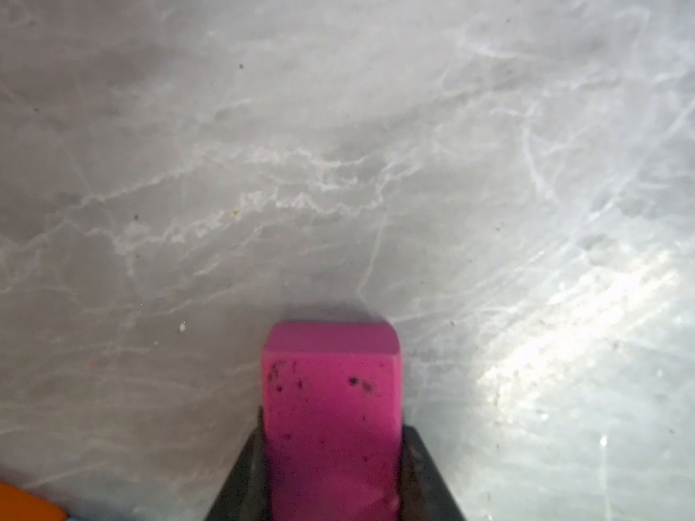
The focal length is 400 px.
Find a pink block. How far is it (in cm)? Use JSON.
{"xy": [331, 367], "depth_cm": 8.0}
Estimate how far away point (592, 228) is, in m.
0.085
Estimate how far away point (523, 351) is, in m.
0.091
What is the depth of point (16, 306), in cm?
10.2
